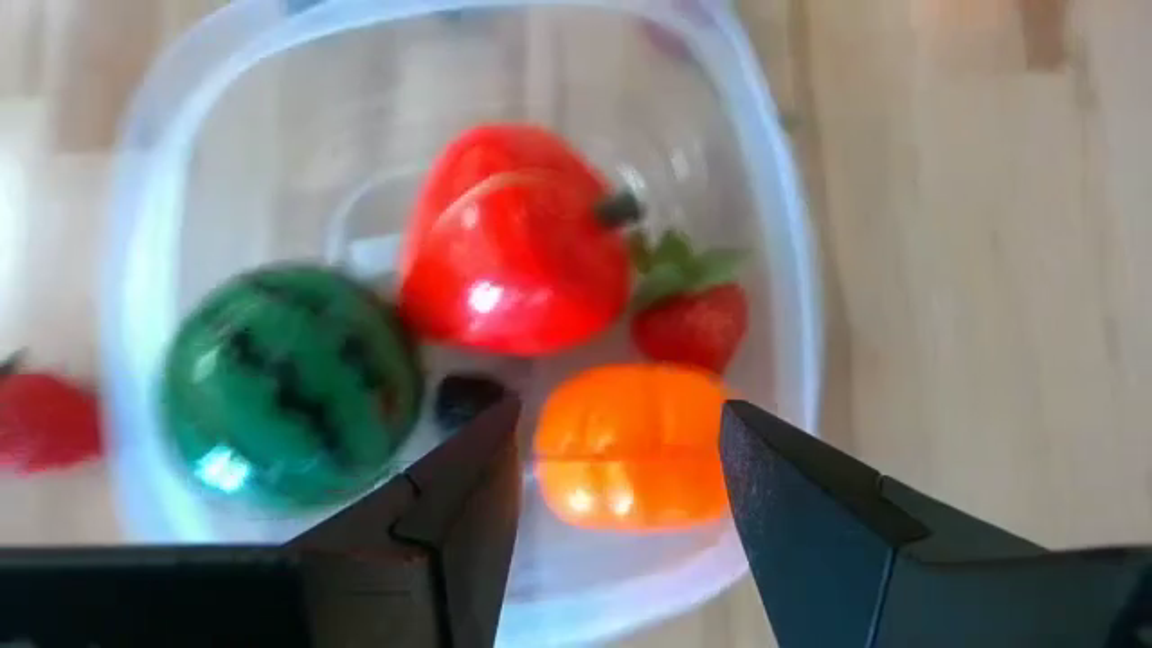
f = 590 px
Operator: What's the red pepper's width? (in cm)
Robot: 5.6 centimeters wide.
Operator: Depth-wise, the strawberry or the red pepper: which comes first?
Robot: It's the red pepper.
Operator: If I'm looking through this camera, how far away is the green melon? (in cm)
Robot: Somewhere near 12.5 centimeters.
